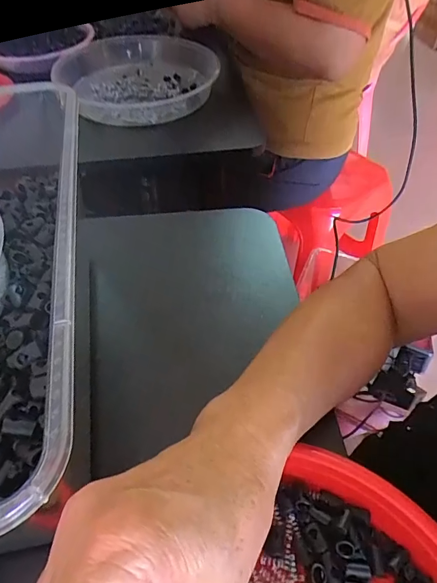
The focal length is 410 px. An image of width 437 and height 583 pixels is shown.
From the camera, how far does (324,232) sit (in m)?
0.921

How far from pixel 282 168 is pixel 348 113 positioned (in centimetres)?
16.3

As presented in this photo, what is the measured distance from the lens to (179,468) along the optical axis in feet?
0.536

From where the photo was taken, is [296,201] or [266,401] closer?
[266,401]

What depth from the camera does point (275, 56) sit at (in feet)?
1.952

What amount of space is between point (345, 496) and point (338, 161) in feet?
2.317

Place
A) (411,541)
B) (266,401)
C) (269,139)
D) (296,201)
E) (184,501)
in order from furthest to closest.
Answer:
(296,201)
(269,139)
(411,541)
(266,401)
(184,501)

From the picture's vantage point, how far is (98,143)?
59.2 centimetres

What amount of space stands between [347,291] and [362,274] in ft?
0.090

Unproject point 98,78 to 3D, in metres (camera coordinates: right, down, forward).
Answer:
(-0.176, -0.313, 0.598)

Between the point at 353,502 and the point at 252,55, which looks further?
the point at 252,55

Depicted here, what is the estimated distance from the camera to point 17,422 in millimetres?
181

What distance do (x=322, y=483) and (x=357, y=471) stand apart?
0.023 meters

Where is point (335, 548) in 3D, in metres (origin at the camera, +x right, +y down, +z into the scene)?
(0.064, 0.141, 0.223)

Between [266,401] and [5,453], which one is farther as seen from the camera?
[266,401]

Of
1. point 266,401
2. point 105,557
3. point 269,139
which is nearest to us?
point 105,557

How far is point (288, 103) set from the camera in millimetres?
709

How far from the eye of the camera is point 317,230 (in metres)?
0.918

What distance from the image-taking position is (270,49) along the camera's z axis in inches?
22.73

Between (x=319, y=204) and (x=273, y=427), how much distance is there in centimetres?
76.1

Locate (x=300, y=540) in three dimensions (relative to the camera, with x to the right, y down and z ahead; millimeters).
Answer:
(47, 142, 232)

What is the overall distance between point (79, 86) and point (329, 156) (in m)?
0.508

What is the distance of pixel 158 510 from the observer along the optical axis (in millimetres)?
140
